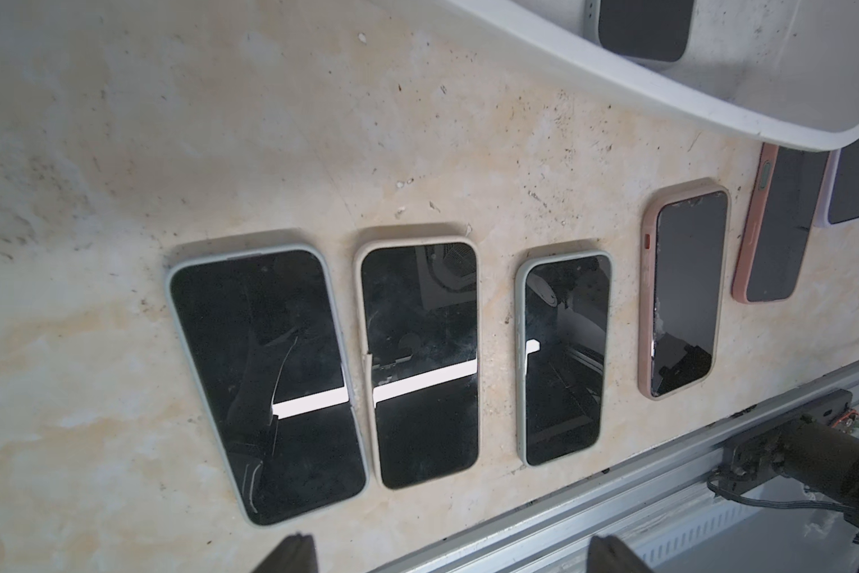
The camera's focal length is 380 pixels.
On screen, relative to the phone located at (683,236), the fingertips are lower.
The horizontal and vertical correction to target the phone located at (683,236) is 181 millimeters to the right and 20 millimeters up.
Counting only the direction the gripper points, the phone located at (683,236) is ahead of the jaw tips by 214 millimeters.
